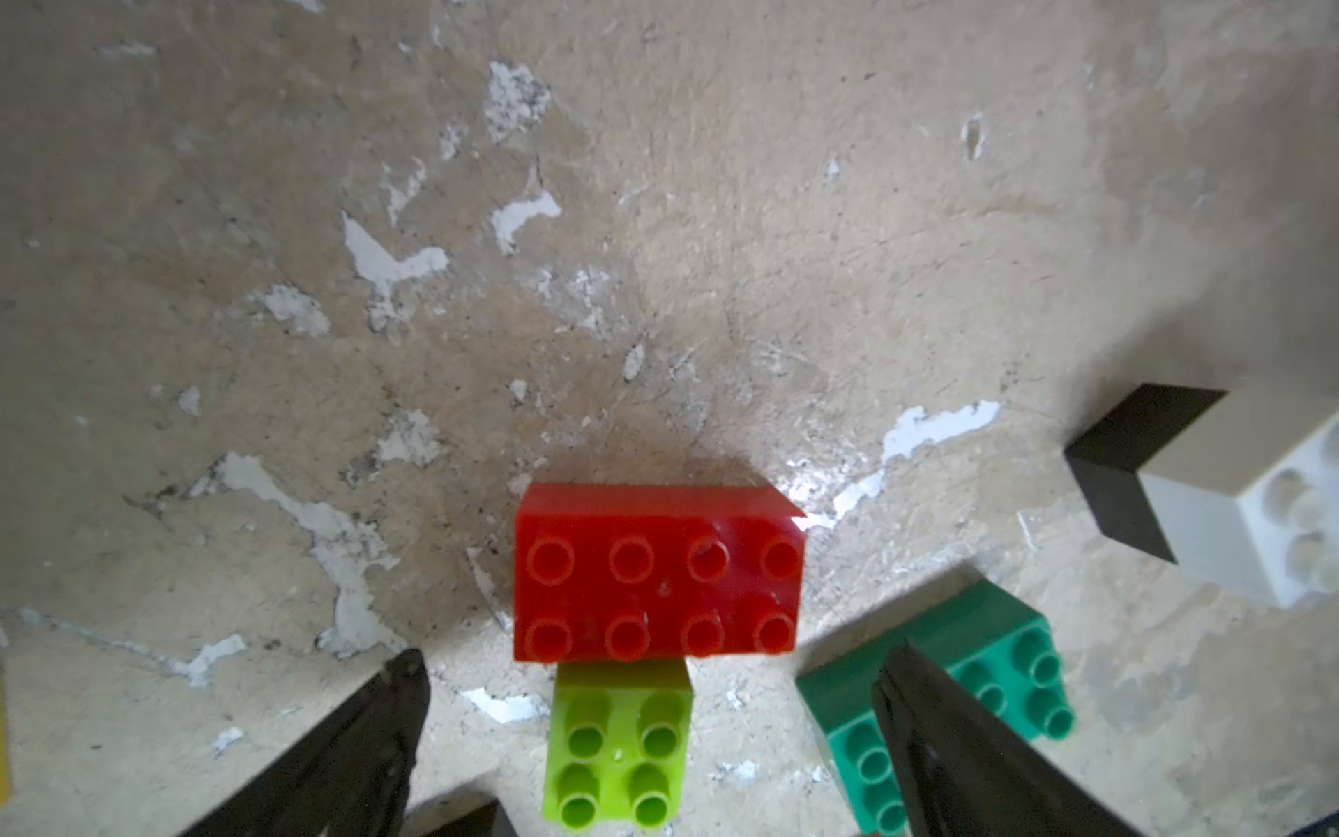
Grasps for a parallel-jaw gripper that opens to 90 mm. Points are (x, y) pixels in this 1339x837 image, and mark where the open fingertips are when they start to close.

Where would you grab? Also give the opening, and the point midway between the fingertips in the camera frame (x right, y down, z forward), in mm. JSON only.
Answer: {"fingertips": [[480, 525], [808, 570]], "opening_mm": 82, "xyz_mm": [-2, 32, 114]}

